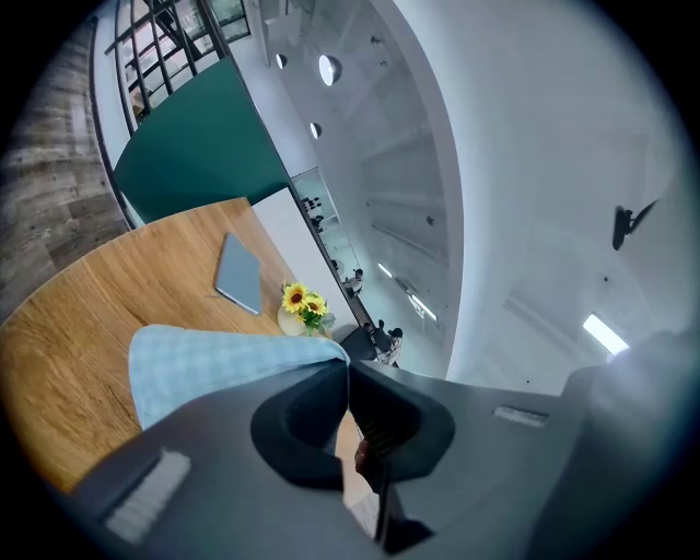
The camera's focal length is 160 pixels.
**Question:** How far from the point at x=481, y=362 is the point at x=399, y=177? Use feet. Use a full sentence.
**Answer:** As the crow flies, the point at x=399, y=177 to the point at x=481, y=362 is 17.1 ft.

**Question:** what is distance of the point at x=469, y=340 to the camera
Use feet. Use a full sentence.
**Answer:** The z-distance from the camera to the point at x=469, y=340 is 8.8 ft.

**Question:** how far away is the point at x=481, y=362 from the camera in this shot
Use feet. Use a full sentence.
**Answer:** The image puts the point at x=481, y=362 at a depth of 11.2 ft.

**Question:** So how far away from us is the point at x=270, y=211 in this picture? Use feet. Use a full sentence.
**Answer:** The distance from the camera to the point at x=270, y=211 is 2.4 ft.

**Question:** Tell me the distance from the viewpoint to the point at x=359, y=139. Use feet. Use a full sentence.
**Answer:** Measured from the camera, the point at x=359, y=139 is 12.5 ft away.

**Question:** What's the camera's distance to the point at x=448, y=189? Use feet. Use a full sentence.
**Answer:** The depth of the point at x=448, y=189 is 4.2 ft.

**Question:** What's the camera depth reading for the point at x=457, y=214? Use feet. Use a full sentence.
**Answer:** Relative to the camera, the point at x=457, y=214 sits at a depth of 4.4 ft.

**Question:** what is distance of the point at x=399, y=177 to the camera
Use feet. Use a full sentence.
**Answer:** The estimated depth of the point at x=399, y=177 from the camera is 11.6 ft.

